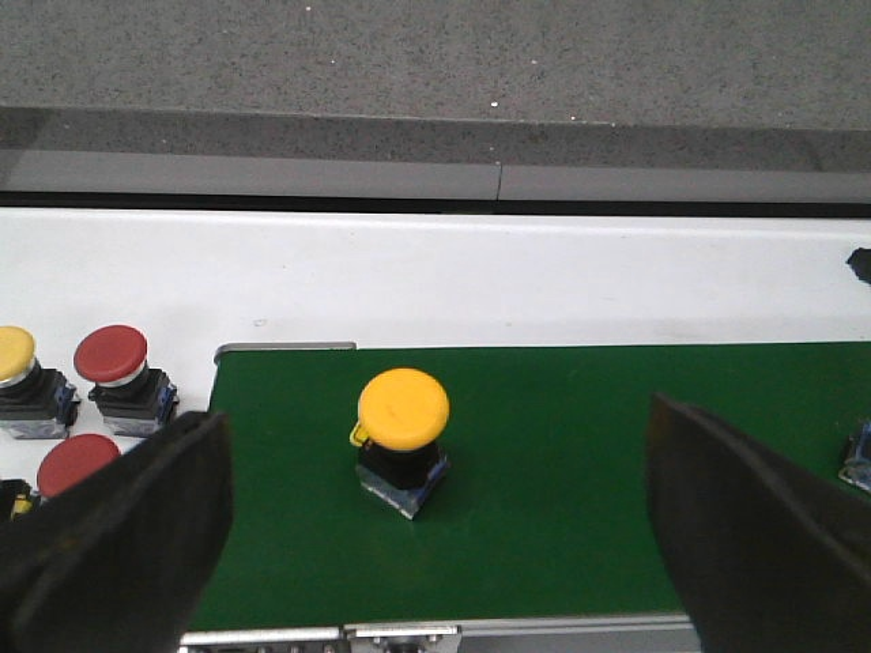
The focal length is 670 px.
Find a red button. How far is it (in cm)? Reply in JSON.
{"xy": [86, 452], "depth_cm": 33.2}
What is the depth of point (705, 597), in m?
0.091
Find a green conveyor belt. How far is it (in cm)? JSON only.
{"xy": [534, 529], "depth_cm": 32.1}
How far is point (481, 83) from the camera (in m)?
0.517
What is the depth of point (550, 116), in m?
0.491
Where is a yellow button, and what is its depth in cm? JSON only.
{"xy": [403, 408], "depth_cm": 27.9}
